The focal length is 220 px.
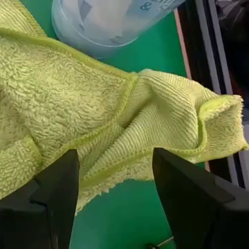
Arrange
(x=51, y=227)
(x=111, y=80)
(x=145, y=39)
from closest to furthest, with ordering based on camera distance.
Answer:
1. (x=51, y=227)
2. (x=111, y=80)
3. (x=145, y=39)

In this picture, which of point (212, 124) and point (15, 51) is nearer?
point (15, 51)

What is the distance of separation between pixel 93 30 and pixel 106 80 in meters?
0.032

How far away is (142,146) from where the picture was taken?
13.3cm

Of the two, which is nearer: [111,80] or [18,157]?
[18,157]

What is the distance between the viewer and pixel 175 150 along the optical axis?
129 mm

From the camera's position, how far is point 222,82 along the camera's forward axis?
19.9 centimetres

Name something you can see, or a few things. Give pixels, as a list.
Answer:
- lime-green towel (10, 103)

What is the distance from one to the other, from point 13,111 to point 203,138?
0.375 feet

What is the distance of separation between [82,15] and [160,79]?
0.065 m

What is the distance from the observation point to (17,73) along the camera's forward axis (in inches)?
4.40

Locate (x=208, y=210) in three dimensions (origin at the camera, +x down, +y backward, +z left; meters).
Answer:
(0.024, -0.067, -0.023)

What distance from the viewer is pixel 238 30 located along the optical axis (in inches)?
25.37

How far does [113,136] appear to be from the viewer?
140mm

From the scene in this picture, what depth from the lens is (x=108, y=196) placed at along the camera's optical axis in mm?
164

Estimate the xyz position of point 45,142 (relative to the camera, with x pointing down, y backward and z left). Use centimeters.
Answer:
(1.0, -12.3, 4.5)

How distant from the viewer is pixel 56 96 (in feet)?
0.399

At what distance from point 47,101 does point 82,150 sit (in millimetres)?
34
